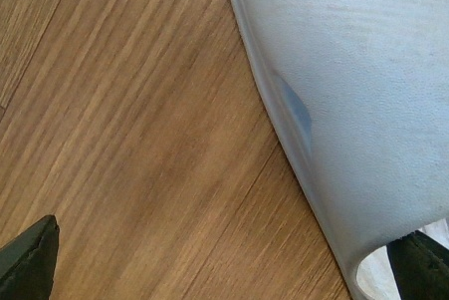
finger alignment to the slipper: right: 0.04 meters / up: 0.05 meters
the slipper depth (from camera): 0.10 meters
